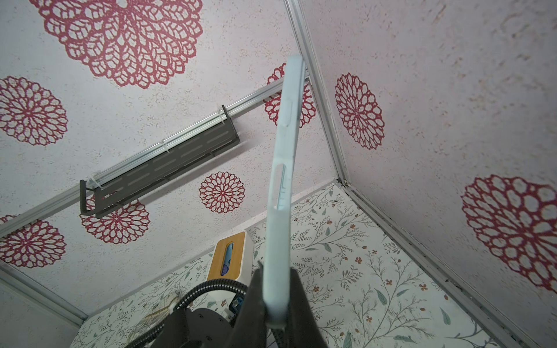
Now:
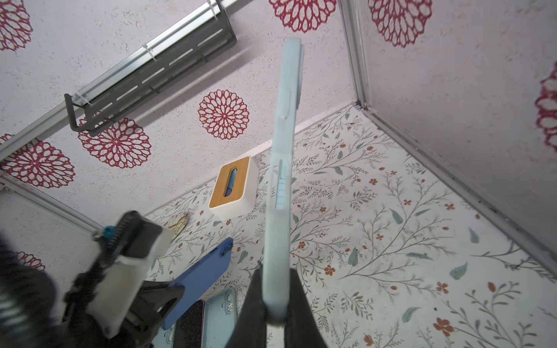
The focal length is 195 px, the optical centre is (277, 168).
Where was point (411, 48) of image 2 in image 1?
[374, 151]
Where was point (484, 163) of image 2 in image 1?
[444, 246]
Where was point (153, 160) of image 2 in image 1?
[149, 235]
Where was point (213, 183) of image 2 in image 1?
[207, 257]
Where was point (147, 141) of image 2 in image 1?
[147, 217]
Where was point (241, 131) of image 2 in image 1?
[237, 205]
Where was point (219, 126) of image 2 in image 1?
[217, 201]
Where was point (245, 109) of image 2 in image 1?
[242, 186]
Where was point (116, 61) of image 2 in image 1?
[133, 151]
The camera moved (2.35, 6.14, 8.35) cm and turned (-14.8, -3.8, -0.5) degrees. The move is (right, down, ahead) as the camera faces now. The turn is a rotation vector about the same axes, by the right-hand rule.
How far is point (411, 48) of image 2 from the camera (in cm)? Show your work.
Match in image 1: (374, 151)
Lens distortion: small, but non-square pixels can throw off triangulation
Depth ≈ 40.7 cm
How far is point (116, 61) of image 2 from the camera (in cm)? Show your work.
Match in image 1: (133, 151)
Lens distortion: small, but non-square pixels can throw off triangulation
Depth ≈ 53.7 cm
